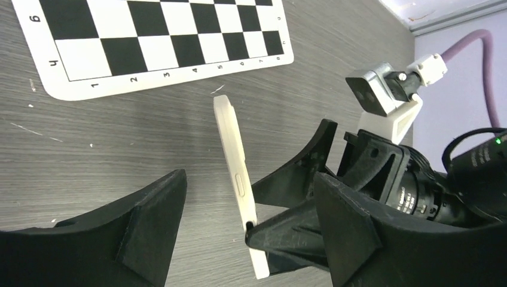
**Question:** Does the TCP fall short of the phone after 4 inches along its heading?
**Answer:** no

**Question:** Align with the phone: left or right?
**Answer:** left

